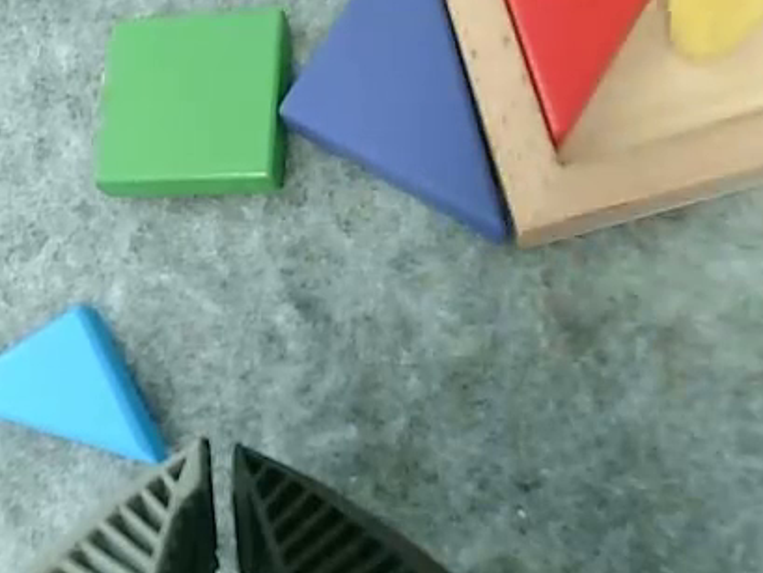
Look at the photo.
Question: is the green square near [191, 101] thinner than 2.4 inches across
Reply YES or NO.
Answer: YES

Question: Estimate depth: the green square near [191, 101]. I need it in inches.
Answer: About 6.4 inches

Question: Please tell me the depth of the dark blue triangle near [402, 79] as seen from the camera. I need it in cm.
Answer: About 15.5 centimetres

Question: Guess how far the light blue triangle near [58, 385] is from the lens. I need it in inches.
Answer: About 6.4 inches

